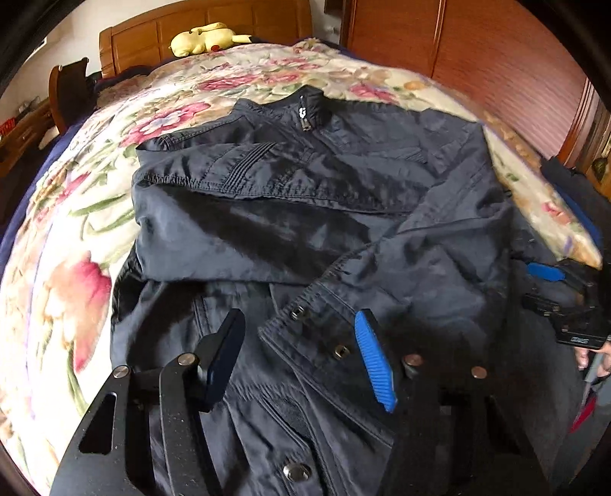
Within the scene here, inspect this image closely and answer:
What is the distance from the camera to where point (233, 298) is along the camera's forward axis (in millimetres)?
157

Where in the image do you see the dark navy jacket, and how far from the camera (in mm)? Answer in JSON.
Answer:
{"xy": [305, 198], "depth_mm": 202}

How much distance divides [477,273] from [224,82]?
0.788 meters

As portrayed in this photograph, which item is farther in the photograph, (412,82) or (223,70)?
(223,70)

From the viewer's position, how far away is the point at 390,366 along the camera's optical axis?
0.069 meters

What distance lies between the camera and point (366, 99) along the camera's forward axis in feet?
1.438

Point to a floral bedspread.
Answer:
(76,213)

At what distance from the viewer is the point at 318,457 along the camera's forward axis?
9.7 cm

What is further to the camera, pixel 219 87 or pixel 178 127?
pixel 219 87

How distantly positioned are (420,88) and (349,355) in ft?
2.386

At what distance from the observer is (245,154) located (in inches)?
8.71

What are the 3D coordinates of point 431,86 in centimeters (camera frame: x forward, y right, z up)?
(47.9, 39.5, 51.3)

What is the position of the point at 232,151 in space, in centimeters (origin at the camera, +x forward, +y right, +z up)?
(22.4, -7.1, 11.2)

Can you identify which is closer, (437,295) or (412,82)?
(437,295)

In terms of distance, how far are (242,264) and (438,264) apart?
0.445 feet

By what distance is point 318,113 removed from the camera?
1.031 feet

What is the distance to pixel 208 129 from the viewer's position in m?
0.286

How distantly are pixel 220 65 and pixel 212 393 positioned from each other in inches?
50.19

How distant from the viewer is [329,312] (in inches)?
5.64
